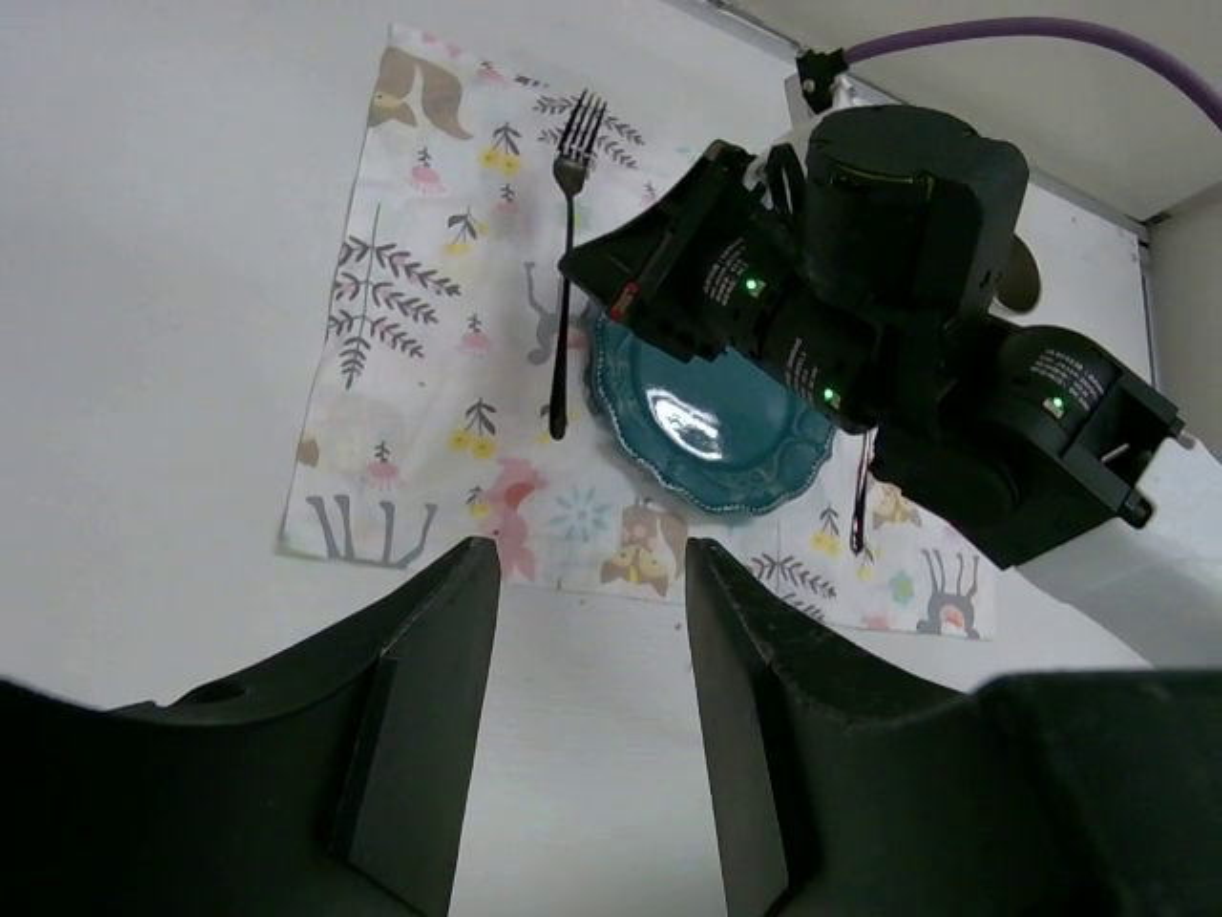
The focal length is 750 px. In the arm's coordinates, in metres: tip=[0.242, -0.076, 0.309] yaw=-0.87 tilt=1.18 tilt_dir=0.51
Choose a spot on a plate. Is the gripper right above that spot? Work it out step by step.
Plate: at (718, 430)
Spot straight below the gripper: (377, 620)
Gap right in the picture ≈ 0.223 m
Gap up in the picture ≈ 0.135 m
Picture right, in the arm's axes = (cos(yaw), sin(yaw)) = (cos(-0.87), sin(-0.87)) = (0.645, -0.764)
Picture up, in the arm's axes = (-sin(yaw), cos(yaw)) = (0.764, 0.645)
Move = gap right · picture right + gap up · picture up = 0.223 · (0.645, -0.764) + 0.135 · (0.764, 0.645) = (0.247, -0.083) m
Target = tip + move = (0.242, -0.076) + (0.247, -0.083) = (0.489, -0.159) m
Distance to move = √(0.247² + (-0.083)²) = 0.261 m
Lined up (within 0.02 m)? 0.261 ≥ 0.02, so no
